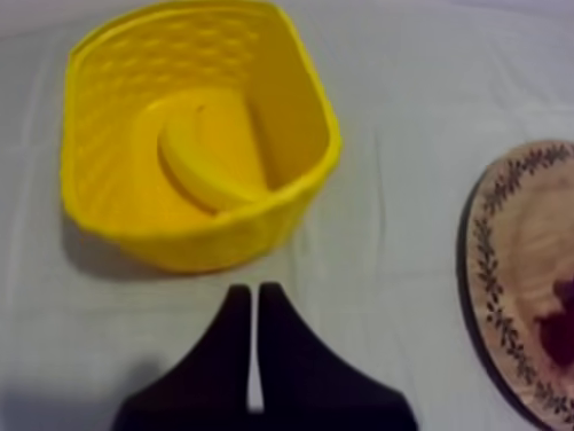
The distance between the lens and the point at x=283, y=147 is 39.0 centimetres.
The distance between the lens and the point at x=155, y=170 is 39.8 centimetres.
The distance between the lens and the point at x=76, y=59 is 32.6 centimetres.
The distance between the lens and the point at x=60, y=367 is 31.3 centimetres.
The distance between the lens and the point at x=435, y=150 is 43.6 centimetres.
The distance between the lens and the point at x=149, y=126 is 41.9 centimetres.
